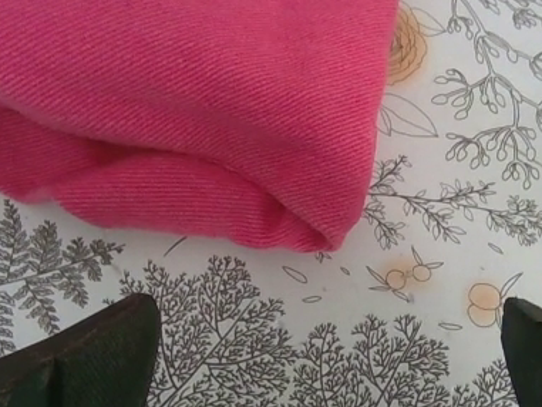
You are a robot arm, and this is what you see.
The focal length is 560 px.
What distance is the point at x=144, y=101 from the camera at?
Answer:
16 centimeters
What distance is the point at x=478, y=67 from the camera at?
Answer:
21 centimeters
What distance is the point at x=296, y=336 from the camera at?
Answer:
17 centimeters
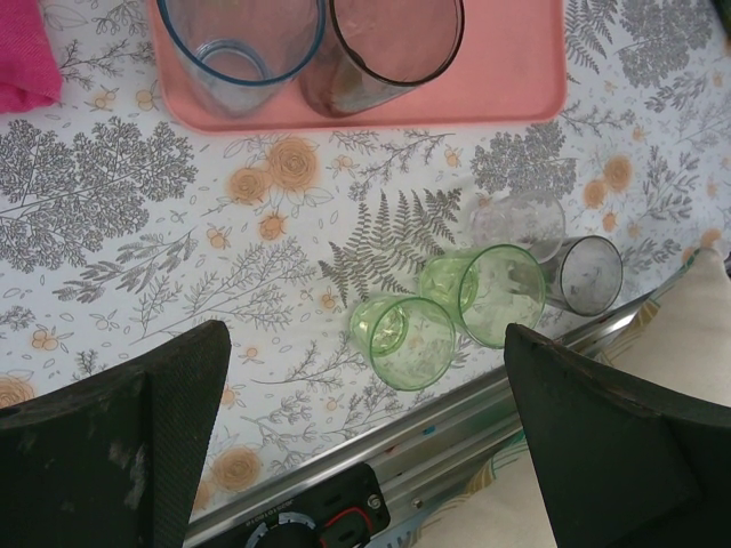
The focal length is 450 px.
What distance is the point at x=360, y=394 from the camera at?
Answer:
42 centimeters
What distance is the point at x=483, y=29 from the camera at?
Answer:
42 centimeters
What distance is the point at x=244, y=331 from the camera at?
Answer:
38 centimeters
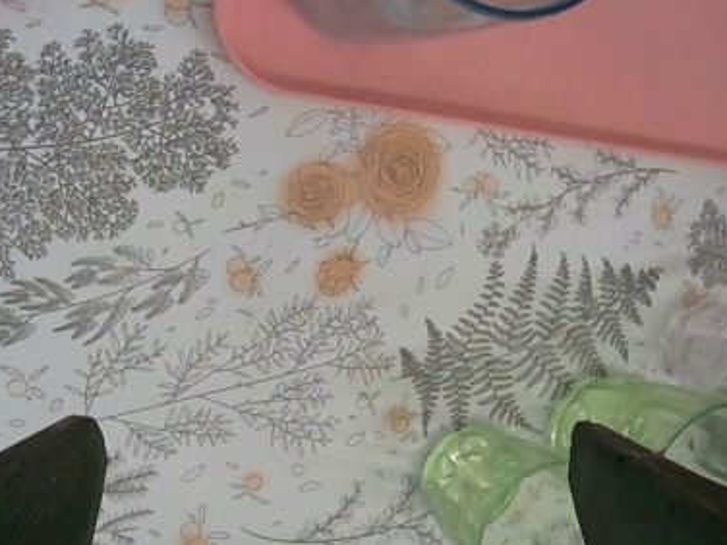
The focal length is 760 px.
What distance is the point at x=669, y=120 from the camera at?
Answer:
41 centimeters
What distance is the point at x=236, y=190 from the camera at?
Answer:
34 centimeters
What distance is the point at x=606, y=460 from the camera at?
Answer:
13 centimeters
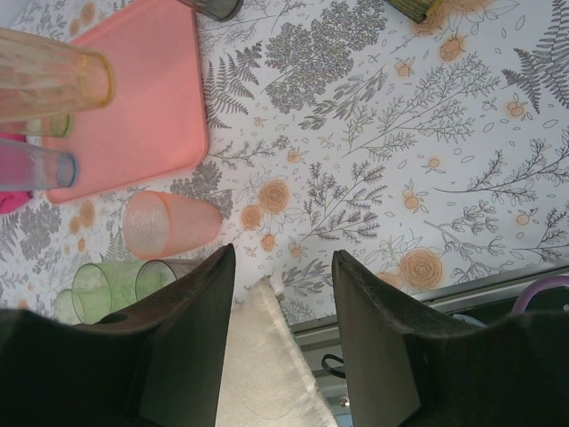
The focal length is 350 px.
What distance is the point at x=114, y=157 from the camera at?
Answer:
55 centimeters
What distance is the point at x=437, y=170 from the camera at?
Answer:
33 centimeters
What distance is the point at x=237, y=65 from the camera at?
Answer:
44 centimeters
